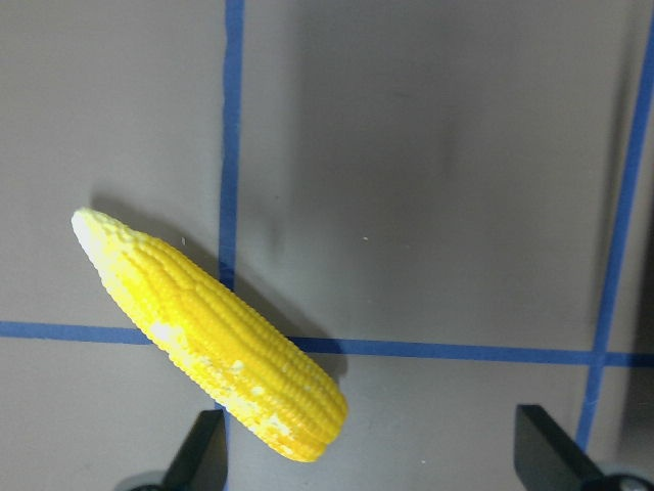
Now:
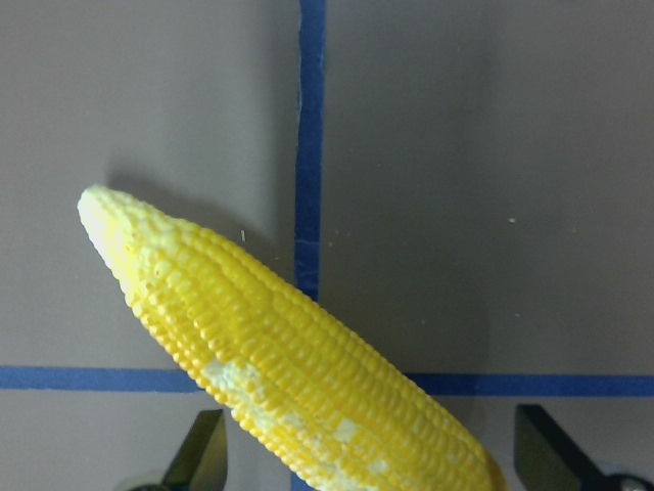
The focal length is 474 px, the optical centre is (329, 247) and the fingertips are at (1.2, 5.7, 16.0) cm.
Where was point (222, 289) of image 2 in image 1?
[162, 279]
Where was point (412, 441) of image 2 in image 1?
[280, 376]
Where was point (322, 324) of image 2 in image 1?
[228, 303]
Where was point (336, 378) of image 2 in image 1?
[234, 336]
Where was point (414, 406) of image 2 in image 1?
[285, 356]
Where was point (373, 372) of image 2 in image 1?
[260, 334]
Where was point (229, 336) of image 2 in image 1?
[166, 308]
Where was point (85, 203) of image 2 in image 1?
[76, 219]
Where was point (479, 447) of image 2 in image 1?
[331, 384]
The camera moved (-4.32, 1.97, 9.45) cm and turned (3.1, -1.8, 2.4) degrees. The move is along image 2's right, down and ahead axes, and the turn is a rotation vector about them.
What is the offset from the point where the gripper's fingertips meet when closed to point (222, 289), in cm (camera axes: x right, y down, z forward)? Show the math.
Same point in image 1: (162, 279)
Lens distortion: small
Corrected for the turn = (162, 279) rotated by (-3.1, 1.8, -2.4) degrees = (180, 311)
Disparity in x = 180 - 222 = -42 px
Pixels from centre = 180 - 329 = -149 px
Depth = (focal length * move right - pixels from centre * move ahead) / disparity = (474 * (-4.32) - (-149) * 9.45) / (-42) = (-2047.68 - (-1408.05)) / (-42) = -639.63 / (-42) = 15.2 cm
Right of the camera = (x - centre x) * depth / focal length = (222 - 329) * 15.2 / 474 = -3.4 cm
Down from the camera = (y - centre y) * depth / focal length = (289 - 247) * 15.2 / 474 = 1.3 cm
Offset = (right, down, depth) - fingertips = (-3.4, 1.3, 15.2) - (1.2, 5.7, 16.0) = (-4.6, -4.4, -0.8) cm
Is that point where the fingertips would close? no
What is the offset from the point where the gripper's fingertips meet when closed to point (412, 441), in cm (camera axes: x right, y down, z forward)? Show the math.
Same point in image 1: (280, 376)
Lens distortion: small
Corrected for the turn = (280, 376) rotated by (-3.1, 1.8, -2.4) degrees = (300, 405)
Disparity in x = 300 - 412 = -112 px
Pixels from centre = 300 - 329 = -29 px
Depth = (focal length * move right - pixels from centre * move ahead) / disparity = (474 * (-4.32) - (-29) * 9.45) / (-112) = (-2047.68 - (-274.05)) / (-112) = -1773.63 / (-112) = 15.8 cm
Right of the camera = (x - centre x) * depth / focal length = (412 - 329) * 15.8 / 474 = 2.8 cm
Down from the camera = (y - centre y) * depth / focal length = (441 - 247) * 15.8 / 474 = 6.5 cm
Offset = (right, down, depth) - fingertips = (2.8, 6.5, 15.8) - (1.2, 5.7, 16.0) = (1.6, 0.8, -0.2) cm
Is that point where the fingertips would close? yes
